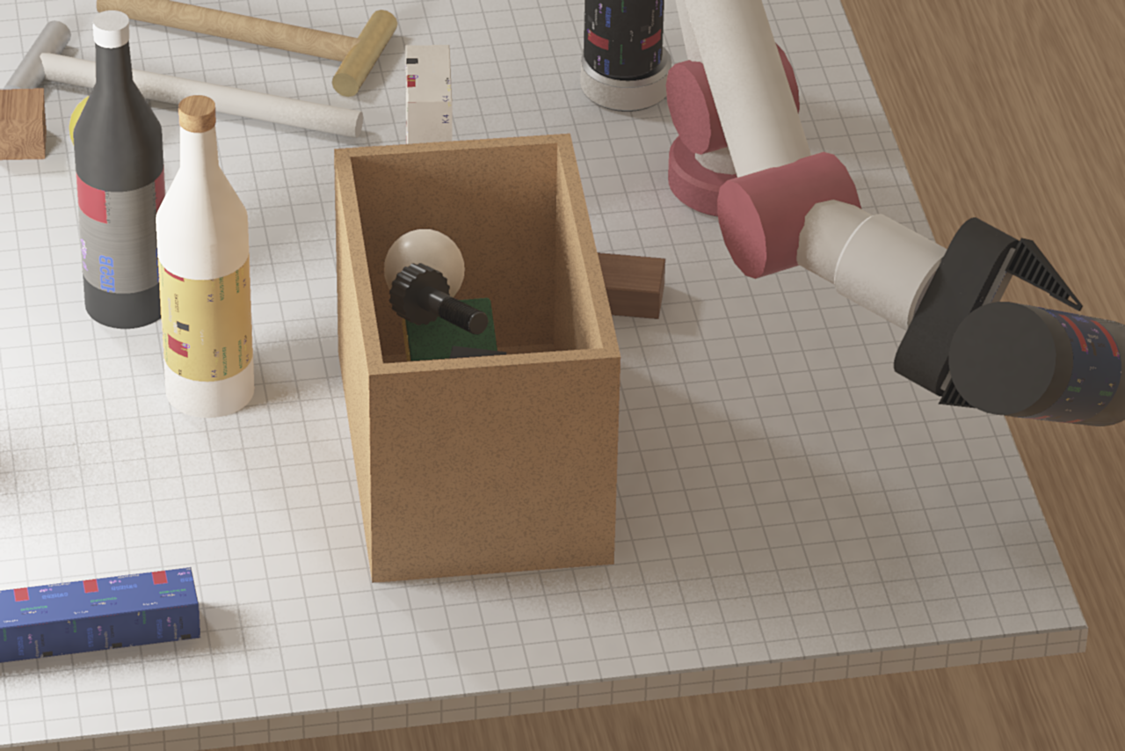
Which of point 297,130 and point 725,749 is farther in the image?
point 725,749

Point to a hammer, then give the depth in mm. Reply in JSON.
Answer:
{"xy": [177, 88], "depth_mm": 4041}

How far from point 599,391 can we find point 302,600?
0.305 m

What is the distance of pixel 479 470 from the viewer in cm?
349.0

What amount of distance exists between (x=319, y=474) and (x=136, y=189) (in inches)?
11.59

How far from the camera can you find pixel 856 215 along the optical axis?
11.697 feet

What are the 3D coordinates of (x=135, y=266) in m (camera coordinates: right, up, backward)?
(-0.369, 0.095, -3.758)

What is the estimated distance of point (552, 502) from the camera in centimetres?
352.2

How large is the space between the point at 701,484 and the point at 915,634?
0.248 metres

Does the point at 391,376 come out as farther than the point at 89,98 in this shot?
No

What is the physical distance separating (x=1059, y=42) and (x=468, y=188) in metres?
1.753

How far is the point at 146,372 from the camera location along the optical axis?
3.755 m

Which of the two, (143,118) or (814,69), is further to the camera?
(814,69)

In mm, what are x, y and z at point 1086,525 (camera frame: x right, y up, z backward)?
(553, -158, -4583)

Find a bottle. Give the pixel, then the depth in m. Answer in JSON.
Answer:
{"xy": [205, 276], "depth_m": 3.612}

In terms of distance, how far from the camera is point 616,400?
346.2 cm

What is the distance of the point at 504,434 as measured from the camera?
11.381 feet

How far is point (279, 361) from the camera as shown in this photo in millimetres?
3769

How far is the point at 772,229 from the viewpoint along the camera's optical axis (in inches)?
140.05
